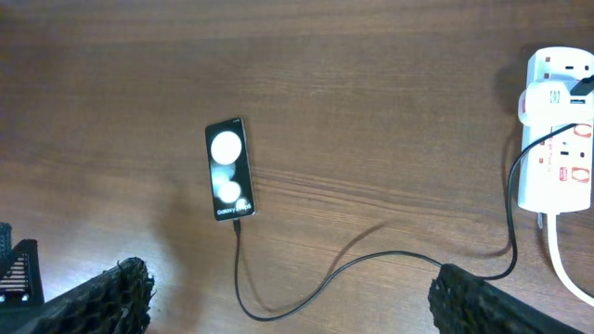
Query: what depth is the short white power strip at
Result: 35.3 cm
Query: Is the short white power strip positioned to the left or right of the gripper in this frame?
Result: right
Query: how far is the small black rectangular phone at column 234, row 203 off the gripper centerline, left or right?
Result: 9.8 cm to the left
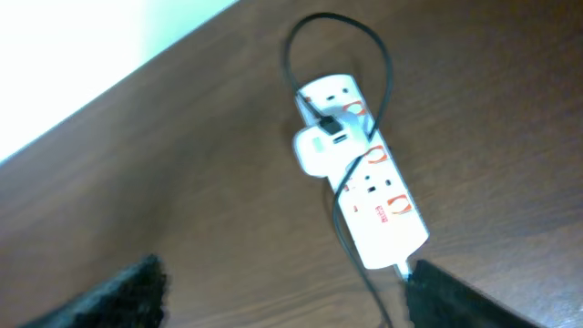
Query: what depth is the short white power strip at
Result: 28.2 cm
Query: Is the short white power strip positioned to the left or right of the gripper in this frame?
Result: right
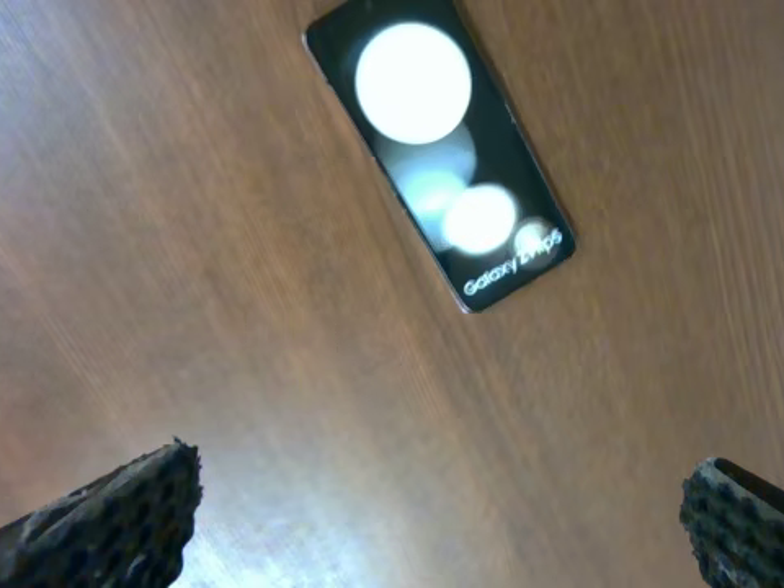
Query: what depth is the phone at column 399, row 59 at
Result: 25.5 cm
Query: Is the phone positioned to the left or right of the gripper in this frame?
Result: left
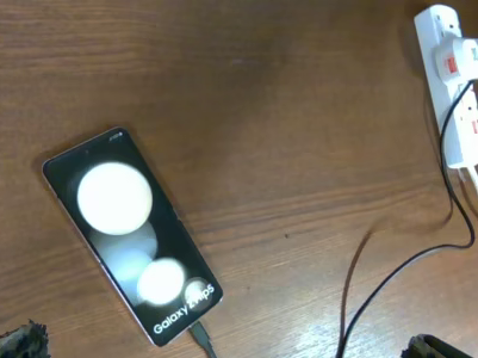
Query: what depth is the phone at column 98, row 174 at
Result: 29.3 cm
Query: Is the phone positioned to the left or right of the gripper in this frame?
Result: left
